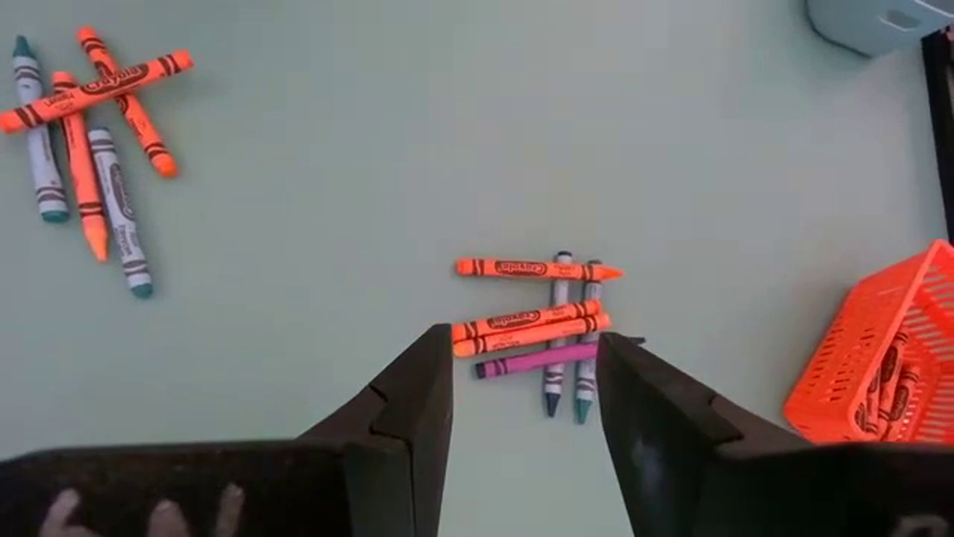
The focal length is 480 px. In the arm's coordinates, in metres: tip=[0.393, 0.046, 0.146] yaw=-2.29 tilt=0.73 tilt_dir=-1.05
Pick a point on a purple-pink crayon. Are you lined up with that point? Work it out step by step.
Purple-pink crayon: at (495, 367)
Going straight down, the gripper lands at: (423, 397)
Gap right in the picture ≈ 0.035 m
Gap up in the picture ≈ 0.015 m
Picture right, in the arm's axes = (cos(yaw), sin(yaw)) = (cos(-2.29), sin(-2.29)) = (-0.659, -0.752)
Picture up, in the arm's axes = (-sin(yaw), cos(yaw)) = (0.752, -0.659)
Move = gap right × picture right + gap up × picture up = 0.035 × (-0.659, -0.752) + 0.015 × (0.752, -0.659) = (-0.012, -0.036) m
Target = tip + move = (0.393, 0.046) + (-0.012, -0.036) = (0.381, 0.010) m
Distance to move = √((-0.012)² + (-0.036)²) = 0.038 m
Lined up (within 0.02 m)? 0.038 ≥ 0.02, so no
